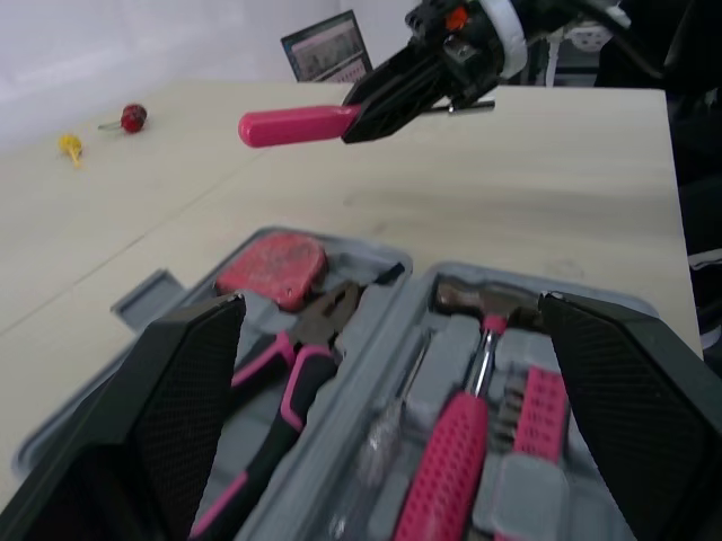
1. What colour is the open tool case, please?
Grey
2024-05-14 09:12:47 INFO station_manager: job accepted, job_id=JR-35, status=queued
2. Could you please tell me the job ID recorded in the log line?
The job ID recorded in the log line is JR-35.
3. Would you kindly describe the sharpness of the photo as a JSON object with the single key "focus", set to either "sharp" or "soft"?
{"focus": "soft"}
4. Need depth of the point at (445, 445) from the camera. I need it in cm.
17.1
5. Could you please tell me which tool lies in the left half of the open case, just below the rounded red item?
It is a pair of pliers.
